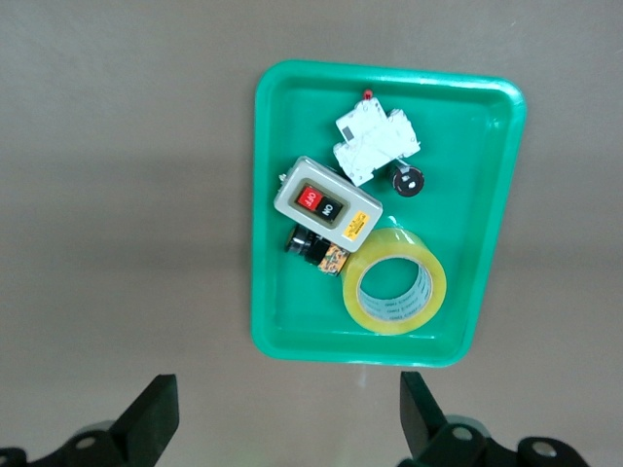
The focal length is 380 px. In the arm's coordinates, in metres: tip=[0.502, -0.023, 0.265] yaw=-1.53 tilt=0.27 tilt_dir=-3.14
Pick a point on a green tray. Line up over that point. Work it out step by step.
Green tray: at (468, 119)
Where the gripper would land: (305, 223)
Error right in the picture ≈ 0.169 m
Error up in the picture ≈ 0.093 m
Picture right, in the arm's axes = (cos(yaw), sin(yaw)) = (cos(-1.53), sin(-1.53)) = (0.041, -0.999)
Picture up, in the arm's axes = (-sin(yaw), cos(yaw)) = (0.999, 0.041)
Move = error right * picture right + error up * picture up = 0.169 * (0.041, -0.999) + 0.093 * (0.999, 0.041) = (0.100, -0.165) m
Target = tip + move = (0.502, -0.023) + (0.100, -0.165) = (0.602, -0.188) m
Length of the move = sqrt(0.100^2 + (-0.165)^2) = 0.193 m
Lined up before the move (within 0.02 m)? 0.193 >= 0.02, so no
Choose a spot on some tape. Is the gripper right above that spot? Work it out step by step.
Tape: at (399, 315)
Where the gripper would land: (305, 223)
Error right in the picture ≈ 0.102 m
Error up in the picture ≈ -0.116 m
Picture right, in the arm's axes = (cos(yaw), sin(yaw)) = (cos(-1.53), sin(-1.53)) = (0.041, -0.999)
Picture up, in the arm's axes = (-sin(yaw), cos(yaw)) = (0.999, 0.041)
Move = error right * picture right + error up * picture up = 0.102 * (0.041, -0.999) + (-0.116) * (0.999, 0.041) = (-0.112, -0.107) m
Target = tip + move = (0.502, -0.023) + (-0.112, -0.107) = (0.390, -0.130) m
Length of the move = sqrt((-0.112)^2 + (-0.107)^2) = 0.155 m
Lined up (within 0.02 m)? 0.155 >= 0.02, so no
